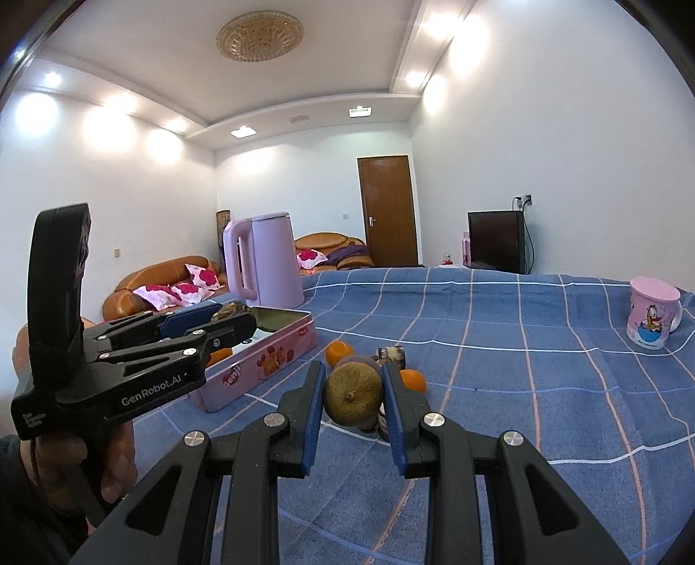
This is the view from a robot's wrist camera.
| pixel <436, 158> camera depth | 10 feet |
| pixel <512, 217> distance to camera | 5 feet |
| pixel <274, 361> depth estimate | 1 foot |
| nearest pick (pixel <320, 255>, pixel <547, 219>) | pixel <547, 219> |
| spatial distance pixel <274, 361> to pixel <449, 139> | 10 feet |
